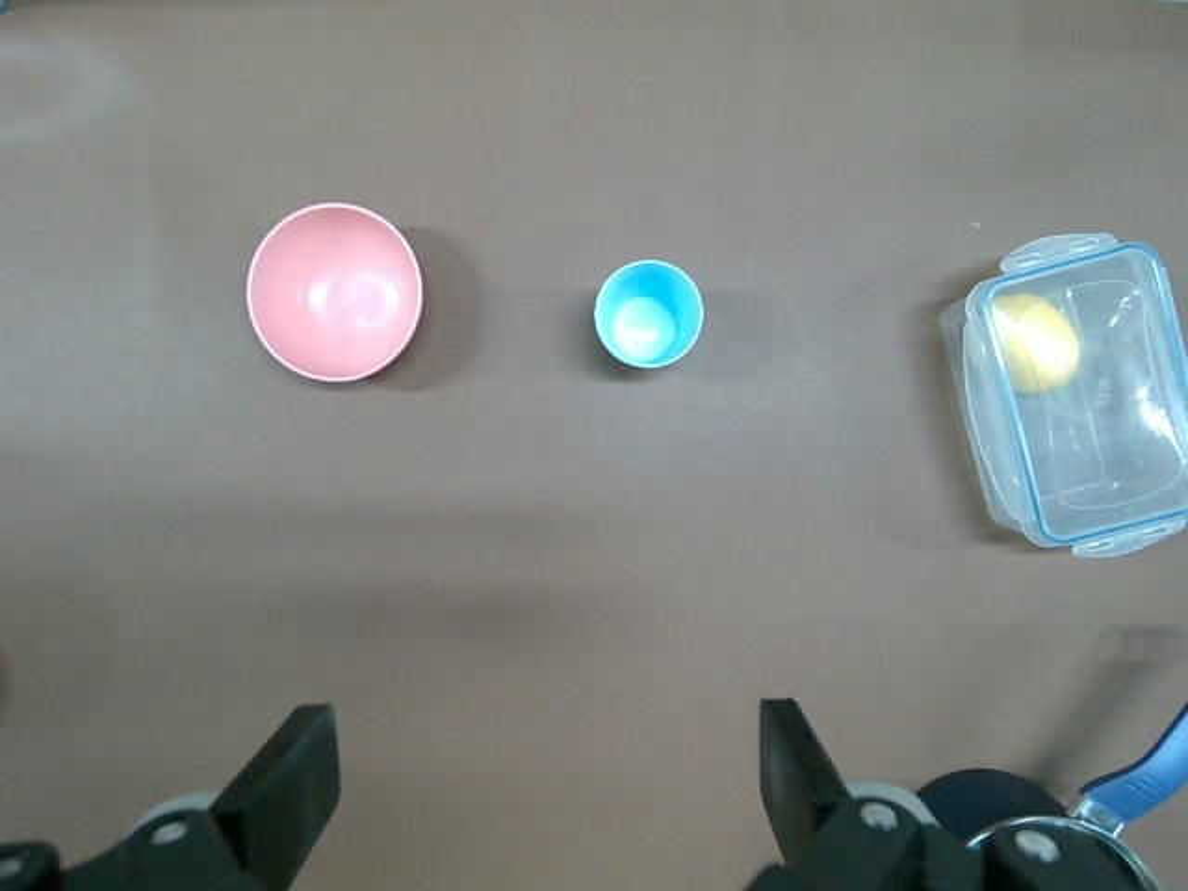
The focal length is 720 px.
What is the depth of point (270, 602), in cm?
60.2
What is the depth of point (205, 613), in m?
0.604
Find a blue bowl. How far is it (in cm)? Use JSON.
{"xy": [650, 310], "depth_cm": 58.3}
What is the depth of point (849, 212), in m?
0.582
